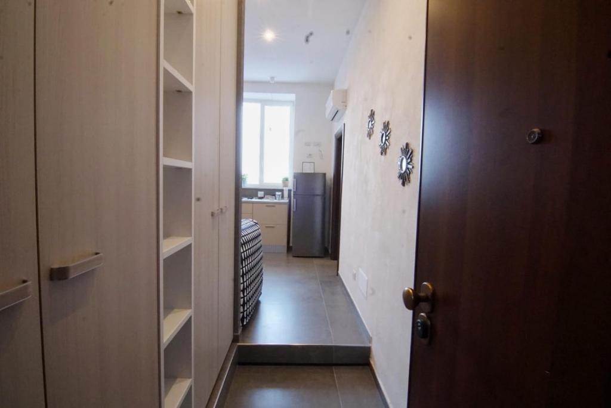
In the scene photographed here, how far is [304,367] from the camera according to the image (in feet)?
7.21

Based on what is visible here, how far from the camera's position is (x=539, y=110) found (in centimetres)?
47

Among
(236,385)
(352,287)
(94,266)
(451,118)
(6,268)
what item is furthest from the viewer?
(352,287)

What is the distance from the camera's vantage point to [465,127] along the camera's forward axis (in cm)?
65

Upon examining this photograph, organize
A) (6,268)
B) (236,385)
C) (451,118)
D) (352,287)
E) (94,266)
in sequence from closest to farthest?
(6,268), (94,266), (451,118), (236,385), (352,287)

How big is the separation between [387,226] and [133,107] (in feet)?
5.14

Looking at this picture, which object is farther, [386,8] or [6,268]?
[386,8]

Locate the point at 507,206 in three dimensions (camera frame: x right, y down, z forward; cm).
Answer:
(37, 0, 53)

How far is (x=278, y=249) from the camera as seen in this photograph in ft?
17.9

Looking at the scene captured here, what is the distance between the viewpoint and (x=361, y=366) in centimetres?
219

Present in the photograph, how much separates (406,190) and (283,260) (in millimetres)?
3537

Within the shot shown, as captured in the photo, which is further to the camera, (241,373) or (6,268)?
(241,373)

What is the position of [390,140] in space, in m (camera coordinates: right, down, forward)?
(0.55, -0.41, 1.86)

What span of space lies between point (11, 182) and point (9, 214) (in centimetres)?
4

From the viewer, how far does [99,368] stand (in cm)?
60

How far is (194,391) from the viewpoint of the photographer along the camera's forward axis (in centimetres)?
124

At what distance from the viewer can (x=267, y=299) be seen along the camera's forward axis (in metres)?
3.04

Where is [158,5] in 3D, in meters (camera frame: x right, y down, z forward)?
(-0.42, -0.57, 0.83)

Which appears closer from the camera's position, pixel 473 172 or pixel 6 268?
pixel 6 268

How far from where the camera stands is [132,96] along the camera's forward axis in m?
0.71

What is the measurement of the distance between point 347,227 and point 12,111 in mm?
3282

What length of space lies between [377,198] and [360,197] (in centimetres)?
65

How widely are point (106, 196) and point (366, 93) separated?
100 inches
